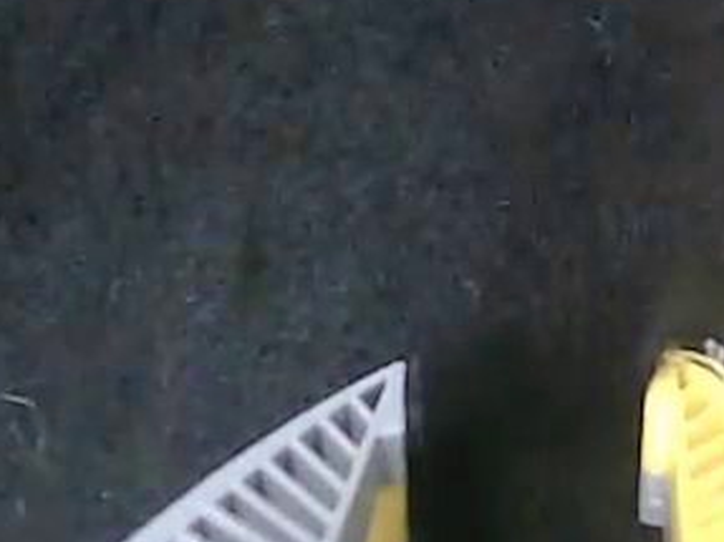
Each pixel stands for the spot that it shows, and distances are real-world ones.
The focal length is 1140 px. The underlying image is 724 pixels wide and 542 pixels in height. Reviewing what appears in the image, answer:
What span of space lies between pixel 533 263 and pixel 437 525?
3.3 centimetres

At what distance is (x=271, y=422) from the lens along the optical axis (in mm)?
140

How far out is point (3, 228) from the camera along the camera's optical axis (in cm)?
14.4

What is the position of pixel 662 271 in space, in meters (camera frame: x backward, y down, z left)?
(-0.136, 0.000, -0.036)

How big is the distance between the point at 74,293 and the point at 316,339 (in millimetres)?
30

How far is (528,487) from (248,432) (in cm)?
3.4

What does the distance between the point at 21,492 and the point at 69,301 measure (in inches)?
0.90

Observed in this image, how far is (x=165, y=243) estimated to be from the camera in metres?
0.142

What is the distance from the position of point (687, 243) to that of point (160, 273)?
0.064 meters

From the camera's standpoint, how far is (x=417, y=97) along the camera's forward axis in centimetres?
14.0

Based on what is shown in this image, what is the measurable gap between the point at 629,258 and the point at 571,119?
0.018 m

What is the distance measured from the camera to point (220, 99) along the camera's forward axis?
14.2 cm

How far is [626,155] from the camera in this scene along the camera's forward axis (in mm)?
138

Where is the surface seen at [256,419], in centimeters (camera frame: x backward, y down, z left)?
(-14.0, 1.8, 1.2)

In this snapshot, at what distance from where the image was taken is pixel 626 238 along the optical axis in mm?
137

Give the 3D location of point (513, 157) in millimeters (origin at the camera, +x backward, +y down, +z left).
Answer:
(-139, -14, -18)

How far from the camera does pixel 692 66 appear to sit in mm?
136

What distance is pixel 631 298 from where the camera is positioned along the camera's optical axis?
0.137 meters
